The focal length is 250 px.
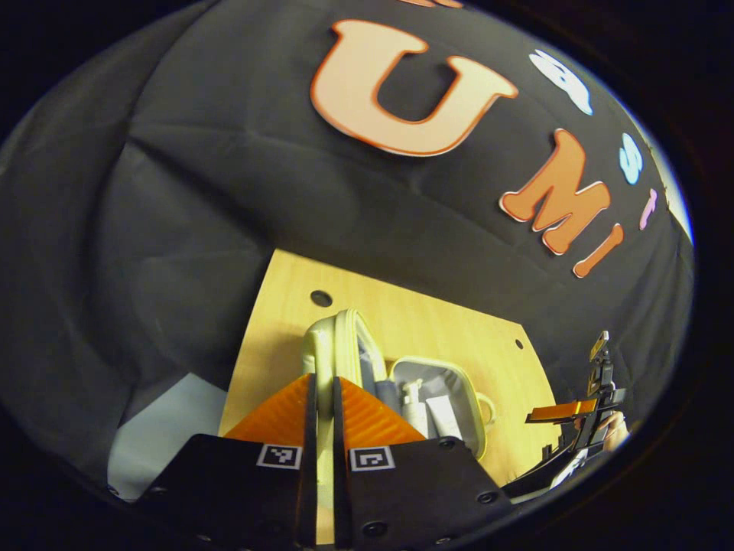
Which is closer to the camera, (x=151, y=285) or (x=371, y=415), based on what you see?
(x=371, y=415)

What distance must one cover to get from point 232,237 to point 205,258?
95 mm

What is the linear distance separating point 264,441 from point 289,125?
487 mm

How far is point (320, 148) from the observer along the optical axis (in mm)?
397

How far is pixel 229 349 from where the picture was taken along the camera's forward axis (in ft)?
2.511

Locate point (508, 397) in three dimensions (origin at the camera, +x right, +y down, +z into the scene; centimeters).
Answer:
(48.7, 43.6, 60.9)

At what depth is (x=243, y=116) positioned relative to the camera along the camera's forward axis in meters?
0.318

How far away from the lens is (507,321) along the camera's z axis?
0.961m

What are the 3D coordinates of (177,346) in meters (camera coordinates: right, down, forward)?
(-0.639, 0.279, 0.618)

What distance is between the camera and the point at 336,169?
0.440 meters

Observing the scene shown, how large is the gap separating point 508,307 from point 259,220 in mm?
927

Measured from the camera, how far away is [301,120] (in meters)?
0.346

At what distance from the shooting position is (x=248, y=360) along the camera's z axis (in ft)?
1.221

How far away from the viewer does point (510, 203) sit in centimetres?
48.7

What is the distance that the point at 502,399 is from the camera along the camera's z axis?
59.3 centimetres

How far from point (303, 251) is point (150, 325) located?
54.2 cm

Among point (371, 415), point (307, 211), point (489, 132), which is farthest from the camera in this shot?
point (307, 211)

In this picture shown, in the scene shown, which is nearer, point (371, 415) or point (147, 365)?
point (371, 415)

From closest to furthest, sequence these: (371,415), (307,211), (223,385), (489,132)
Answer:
(371,415) → (489,132) → (307,211) → (223,385)

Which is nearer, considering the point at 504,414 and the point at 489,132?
the point at 489,132

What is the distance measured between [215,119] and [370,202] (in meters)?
0.381

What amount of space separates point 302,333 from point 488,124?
1.986 feet

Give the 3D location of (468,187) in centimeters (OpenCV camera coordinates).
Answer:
(22.4, -21.2, 46.5)
